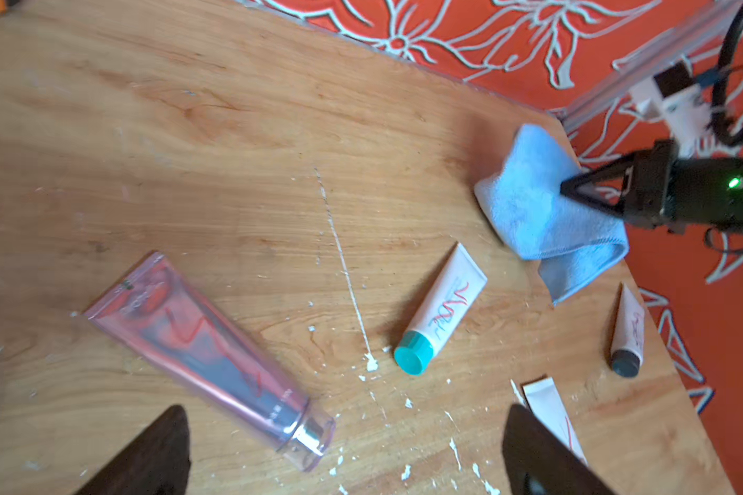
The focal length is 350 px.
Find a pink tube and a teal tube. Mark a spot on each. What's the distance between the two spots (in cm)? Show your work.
Pink tube: pixel (212, 353), depth ≈ 21.5 cm
Teal tube: pixel (444, 310), depth ≈ 31.7 cm
Gap across the image ≈ 17.1 cm
Depth gap = 31.7 - 21.5 = 10.2 cm
Distance = √(gap across the image² + depth gap²) = √(17.1² + 10.2²) = 19.9 cm
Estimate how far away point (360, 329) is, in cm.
29.6
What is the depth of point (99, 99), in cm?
26.4
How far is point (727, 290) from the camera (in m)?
0.57
